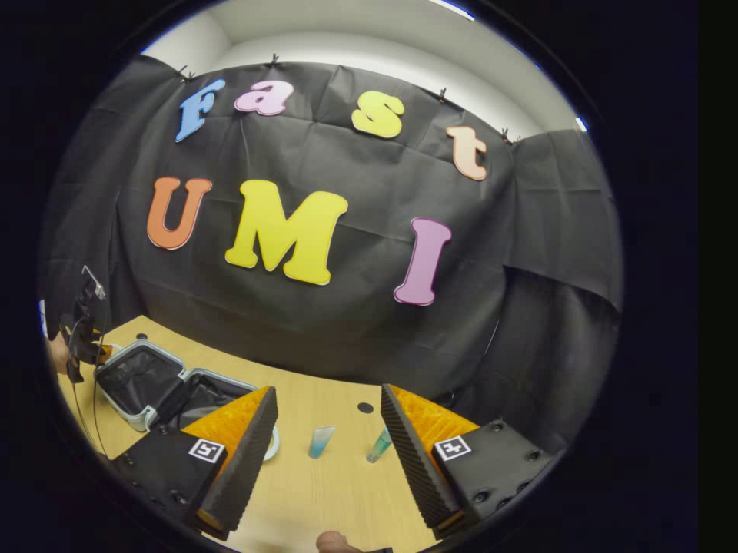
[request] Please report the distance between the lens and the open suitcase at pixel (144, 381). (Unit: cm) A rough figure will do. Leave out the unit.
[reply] 42
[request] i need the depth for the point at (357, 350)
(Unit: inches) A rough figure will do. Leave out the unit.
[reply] 34
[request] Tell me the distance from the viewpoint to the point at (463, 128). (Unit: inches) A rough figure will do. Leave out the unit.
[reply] 34
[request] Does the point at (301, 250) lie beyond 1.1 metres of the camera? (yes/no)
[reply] no
